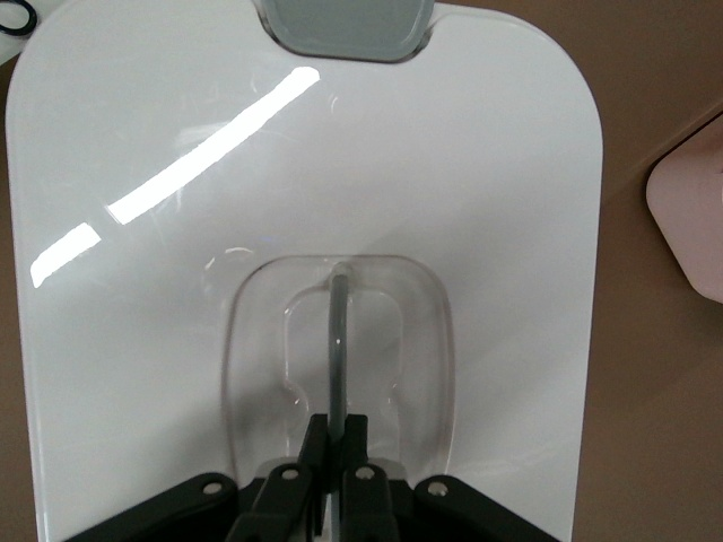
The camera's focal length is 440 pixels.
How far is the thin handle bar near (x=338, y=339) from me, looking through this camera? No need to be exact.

16 centimeters

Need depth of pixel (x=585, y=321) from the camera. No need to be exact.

19 centimeters

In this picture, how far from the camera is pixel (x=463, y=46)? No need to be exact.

17 centimeters

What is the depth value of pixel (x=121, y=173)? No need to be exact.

15 centimeters

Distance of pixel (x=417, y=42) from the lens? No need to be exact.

17 centimeters

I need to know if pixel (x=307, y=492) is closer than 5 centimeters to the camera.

no

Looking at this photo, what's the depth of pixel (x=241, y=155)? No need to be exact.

16 centimeters

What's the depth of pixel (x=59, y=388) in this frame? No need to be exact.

16 centimeters

